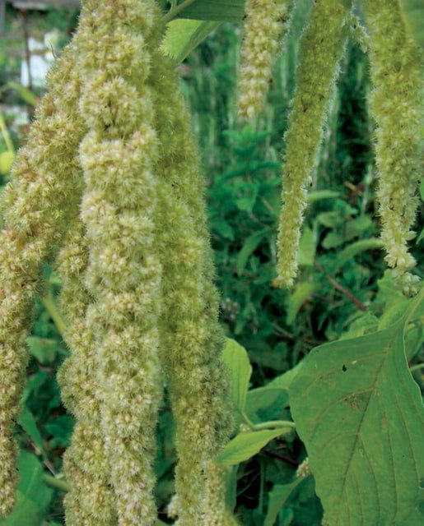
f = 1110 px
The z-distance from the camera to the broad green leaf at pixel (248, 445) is 646 mm.
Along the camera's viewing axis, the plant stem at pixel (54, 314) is 764 mm out.
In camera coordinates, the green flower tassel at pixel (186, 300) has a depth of 505 mm.
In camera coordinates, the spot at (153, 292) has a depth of 476 mm.
